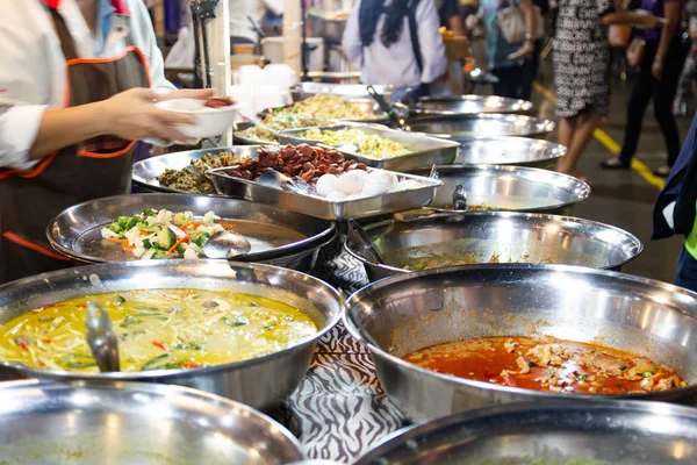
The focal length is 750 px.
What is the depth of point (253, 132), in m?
3.383
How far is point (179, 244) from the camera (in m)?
1.905
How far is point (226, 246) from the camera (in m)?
1.866
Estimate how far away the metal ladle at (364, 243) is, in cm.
189.7
